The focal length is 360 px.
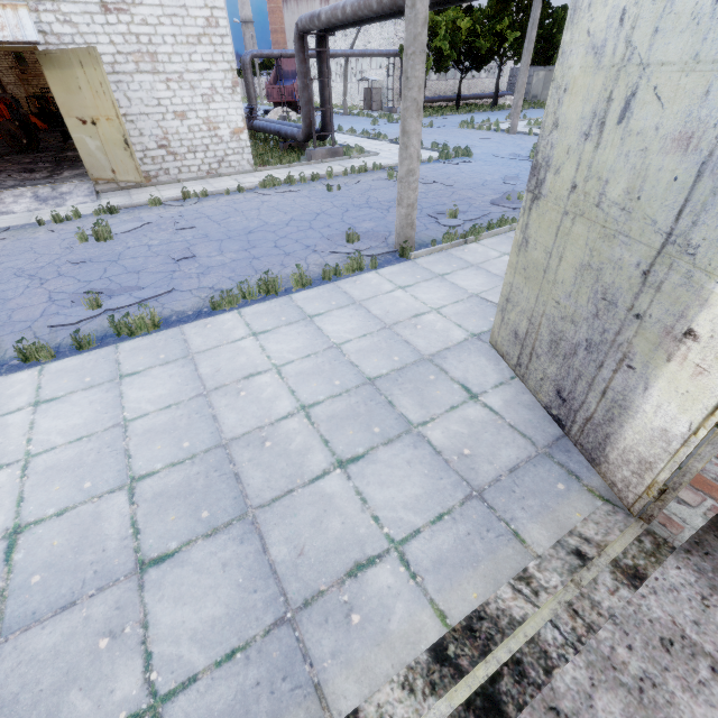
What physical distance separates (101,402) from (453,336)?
5149mm

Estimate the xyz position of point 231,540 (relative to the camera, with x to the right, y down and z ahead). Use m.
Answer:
(-1.17, 1.67, 3.31)

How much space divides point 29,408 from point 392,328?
519 cm

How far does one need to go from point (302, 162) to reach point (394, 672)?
19140 millimetres

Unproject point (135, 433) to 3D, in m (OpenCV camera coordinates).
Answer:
(-2.71, 0.90, 4.34)

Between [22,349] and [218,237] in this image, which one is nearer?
[22,349]

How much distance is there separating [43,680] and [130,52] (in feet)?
58.4

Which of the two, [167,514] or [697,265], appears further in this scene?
[167,514]

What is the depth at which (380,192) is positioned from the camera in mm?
13023

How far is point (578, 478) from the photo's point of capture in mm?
3709

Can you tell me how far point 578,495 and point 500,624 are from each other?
5.08 ft

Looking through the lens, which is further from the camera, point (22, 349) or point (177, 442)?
point (22, 349)

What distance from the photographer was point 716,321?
7.82 ft

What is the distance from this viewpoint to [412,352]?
5.46m

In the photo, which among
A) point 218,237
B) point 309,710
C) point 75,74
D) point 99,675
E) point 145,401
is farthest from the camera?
point 75,74

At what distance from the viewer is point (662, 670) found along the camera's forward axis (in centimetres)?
244

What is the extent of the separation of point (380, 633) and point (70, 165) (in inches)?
893

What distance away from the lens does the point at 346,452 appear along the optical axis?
4.04 metres

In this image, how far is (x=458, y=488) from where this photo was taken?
366 cm

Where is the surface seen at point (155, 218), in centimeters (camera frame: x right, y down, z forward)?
(-632, -437, 1114)

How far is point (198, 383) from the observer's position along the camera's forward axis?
16.5 feet

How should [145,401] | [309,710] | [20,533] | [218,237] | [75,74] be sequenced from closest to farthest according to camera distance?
[309,710] → [20,533] → [145,401] → [218,237] → [75,74]

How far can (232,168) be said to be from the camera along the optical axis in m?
16.4
